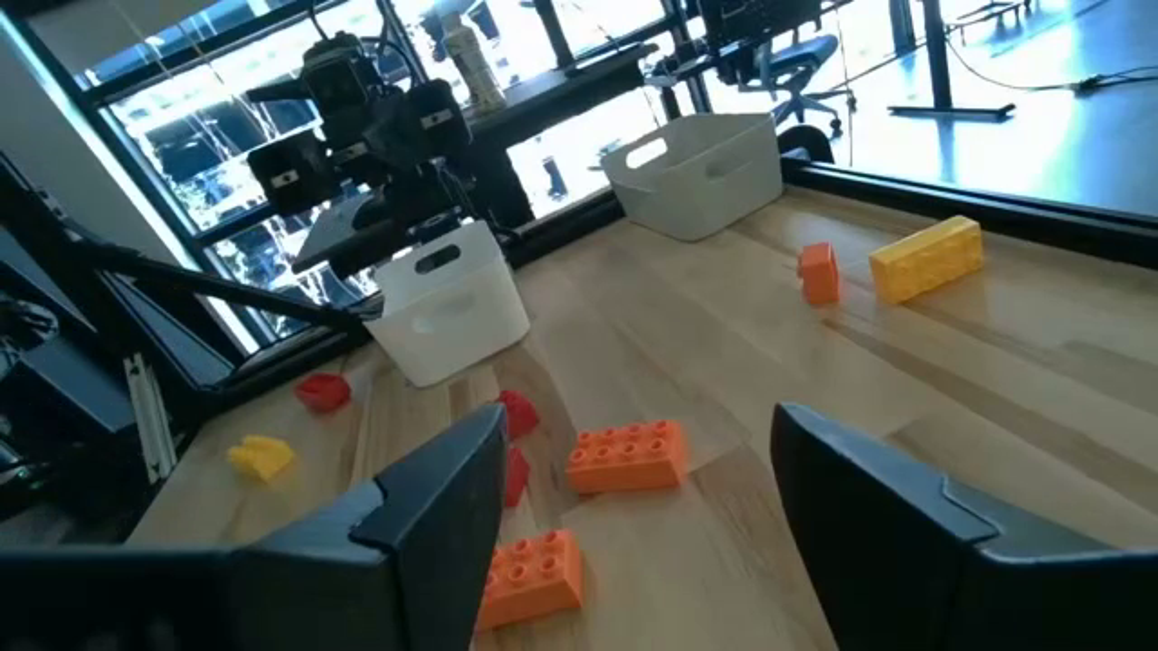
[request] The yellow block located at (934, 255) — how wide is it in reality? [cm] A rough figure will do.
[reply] Close to 4 centimeters.
